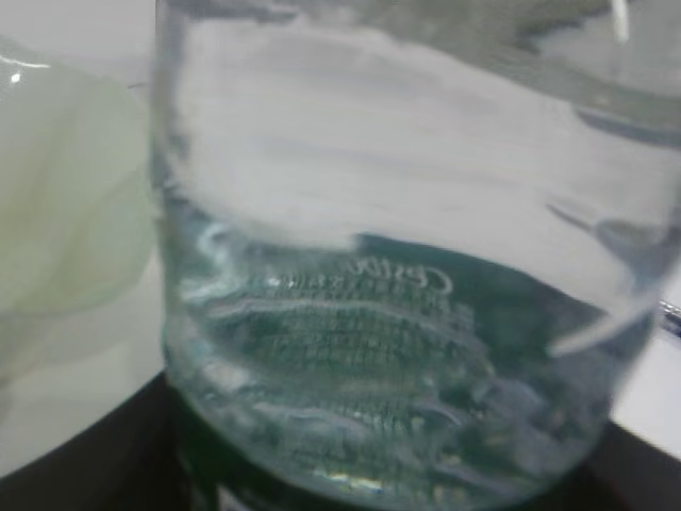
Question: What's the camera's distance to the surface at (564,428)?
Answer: About 0.08m from the camera.

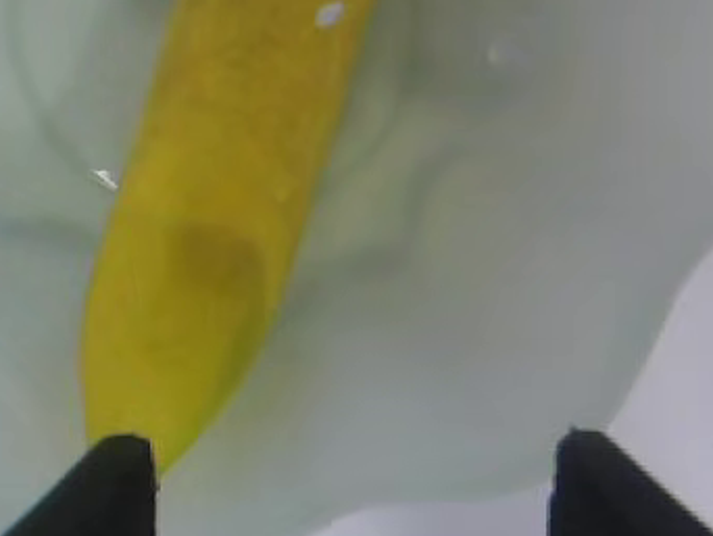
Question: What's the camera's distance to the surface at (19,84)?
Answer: About 0.22m from the camera.

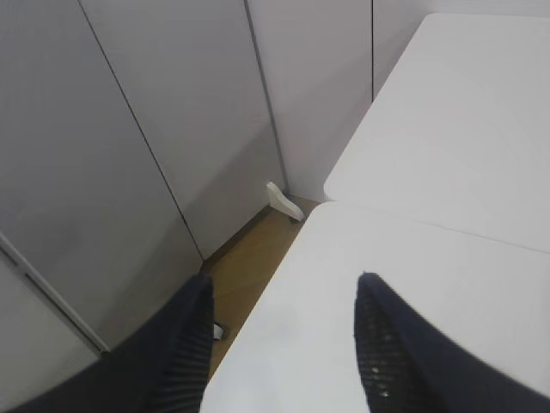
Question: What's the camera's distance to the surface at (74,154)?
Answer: About 0.80m from the camera.

